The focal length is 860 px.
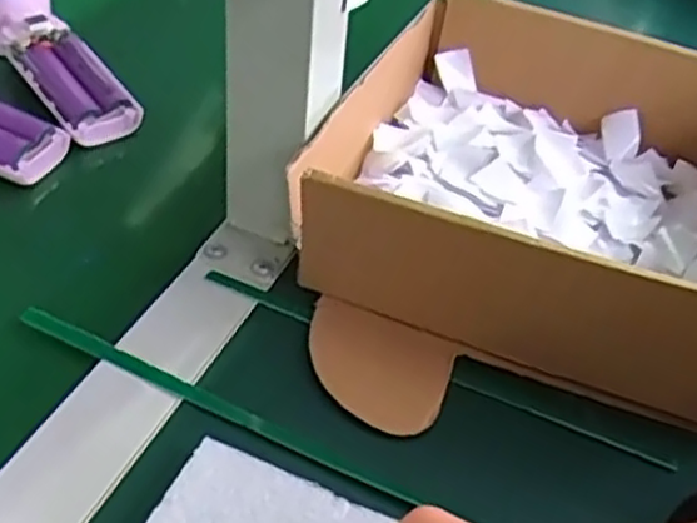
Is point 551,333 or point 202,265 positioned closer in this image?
point 551,333

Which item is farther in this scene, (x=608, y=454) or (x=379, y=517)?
(x=608, y=454)

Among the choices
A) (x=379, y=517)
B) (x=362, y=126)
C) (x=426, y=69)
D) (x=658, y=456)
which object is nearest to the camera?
(x=379, y=517)

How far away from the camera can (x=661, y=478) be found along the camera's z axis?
345mm

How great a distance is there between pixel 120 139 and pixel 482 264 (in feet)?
0.793

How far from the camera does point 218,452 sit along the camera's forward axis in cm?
32.0

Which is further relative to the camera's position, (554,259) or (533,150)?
(533,150)

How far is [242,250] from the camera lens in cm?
41.8

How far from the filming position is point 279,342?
38.4 cm

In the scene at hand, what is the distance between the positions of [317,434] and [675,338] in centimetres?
14.7

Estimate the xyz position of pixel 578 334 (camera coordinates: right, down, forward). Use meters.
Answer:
(0.096, 0.030, 0.354)

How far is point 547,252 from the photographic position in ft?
1.081

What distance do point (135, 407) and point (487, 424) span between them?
0.144 meters

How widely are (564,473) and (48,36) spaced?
0.378 meters

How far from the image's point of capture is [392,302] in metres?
0.384

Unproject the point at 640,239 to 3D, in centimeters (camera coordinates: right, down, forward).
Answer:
(14.6, -1.1, 42.5)

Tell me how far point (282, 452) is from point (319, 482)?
0.024 m

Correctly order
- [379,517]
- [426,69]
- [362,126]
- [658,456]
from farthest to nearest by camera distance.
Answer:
1. [426,69]
2. [362,126]
3. [658,456]
4. [379,517]

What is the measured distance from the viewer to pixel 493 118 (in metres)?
0.474

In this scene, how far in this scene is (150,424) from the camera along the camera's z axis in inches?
13.30

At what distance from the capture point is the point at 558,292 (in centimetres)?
34.3

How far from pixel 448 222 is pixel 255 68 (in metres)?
0.110

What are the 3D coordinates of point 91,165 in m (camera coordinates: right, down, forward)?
(-0.146, -0.055, 0.493)
